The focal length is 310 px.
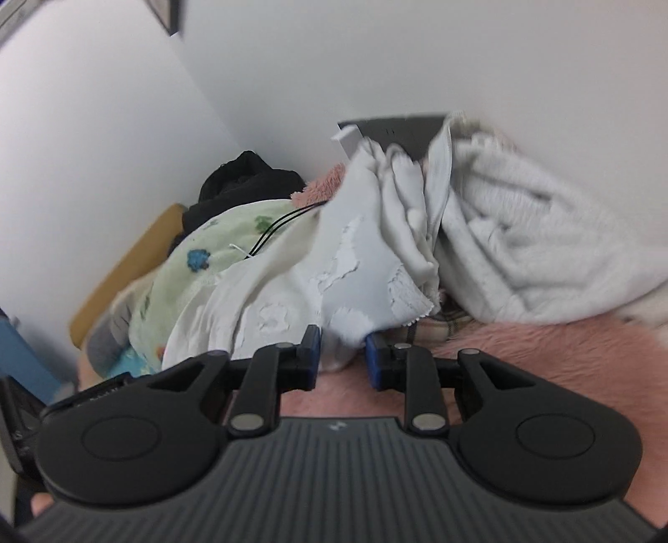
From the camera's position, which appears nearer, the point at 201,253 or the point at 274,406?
the point at 274,406

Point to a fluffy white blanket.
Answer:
[535, 242]

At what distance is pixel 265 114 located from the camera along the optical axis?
28.71 inches

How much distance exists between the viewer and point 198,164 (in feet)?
3.994

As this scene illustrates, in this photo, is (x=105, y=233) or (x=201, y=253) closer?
(x=201, y=253)

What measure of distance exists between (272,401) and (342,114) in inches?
19.36

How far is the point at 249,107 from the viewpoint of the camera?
0.791 m

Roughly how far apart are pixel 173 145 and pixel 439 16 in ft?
4.152

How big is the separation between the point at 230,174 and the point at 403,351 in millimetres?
1114

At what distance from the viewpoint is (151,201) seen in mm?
1163

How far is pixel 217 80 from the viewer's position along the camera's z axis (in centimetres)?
81.7

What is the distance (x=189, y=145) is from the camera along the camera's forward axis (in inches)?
46.13

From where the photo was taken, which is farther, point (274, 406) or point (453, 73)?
point (453, 73)

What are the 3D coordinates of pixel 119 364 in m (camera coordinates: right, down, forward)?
(-0.753, 0.352, 0.826)

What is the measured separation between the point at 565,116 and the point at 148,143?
4.590 feet

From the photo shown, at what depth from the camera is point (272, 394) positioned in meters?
0.067

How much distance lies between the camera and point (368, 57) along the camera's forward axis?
32.0cm

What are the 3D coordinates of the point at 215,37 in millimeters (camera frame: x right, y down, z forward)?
(-311, -557, 583)
